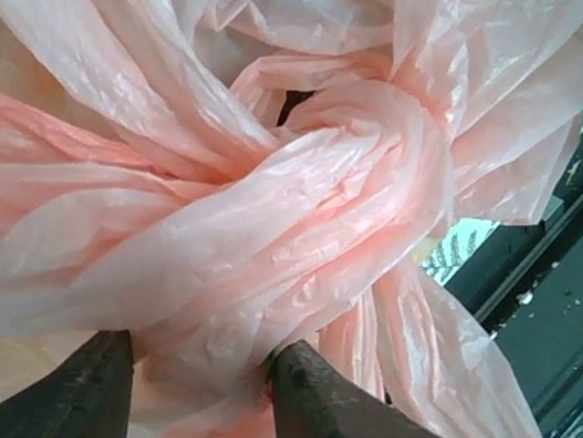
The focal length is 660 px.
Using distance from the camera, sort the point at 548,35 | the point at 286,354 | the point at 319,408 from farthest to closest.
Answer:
the point at 548,35 > the point at 286,354 > the point at 319,408

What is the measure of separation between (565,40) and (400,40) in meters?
0.038

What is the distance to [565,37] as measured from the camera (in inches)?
5.68

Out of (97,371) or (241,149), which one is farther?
(241,149)

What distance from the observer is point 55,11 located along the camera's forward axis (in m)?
0.116

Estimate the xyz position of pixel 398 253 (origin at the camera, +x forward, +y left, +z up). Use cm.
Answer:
(13.4, -2.1, -0.7)

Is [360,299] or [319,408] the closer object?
[319,408]

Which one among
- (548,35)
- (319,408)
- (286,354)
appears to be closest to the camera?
(319,408)

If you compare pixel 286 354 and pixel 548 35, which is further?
pixel 548 35

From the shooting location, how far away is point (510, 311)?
1.028 ft

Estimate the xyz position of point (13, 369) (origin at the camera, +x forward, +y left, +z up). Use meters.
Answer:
(0.156, 0.070, -0.038)

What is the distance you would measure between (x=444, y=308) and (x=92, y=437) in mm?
87

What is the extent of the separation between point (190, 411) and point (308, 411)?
4.8 cm

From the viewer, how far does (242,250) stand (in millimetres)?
124

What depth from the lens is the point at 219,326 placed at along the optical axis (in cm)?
12.6

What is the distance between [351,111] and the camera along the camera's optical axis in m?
0.131

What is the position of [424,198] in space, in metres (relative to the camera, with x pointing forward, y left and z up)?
(0.134, -0.026, 0.004)

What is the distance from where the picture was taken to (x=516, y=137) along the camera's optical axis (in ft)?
0.485

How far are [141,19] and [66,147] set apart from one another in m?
0.030

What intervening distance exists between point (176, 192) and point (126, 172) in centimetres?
1.1

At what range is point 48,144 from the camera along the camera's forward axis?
0.128 meters

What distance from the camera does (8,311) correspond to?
12.5cm

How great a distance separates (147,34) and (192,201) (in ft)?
0.104
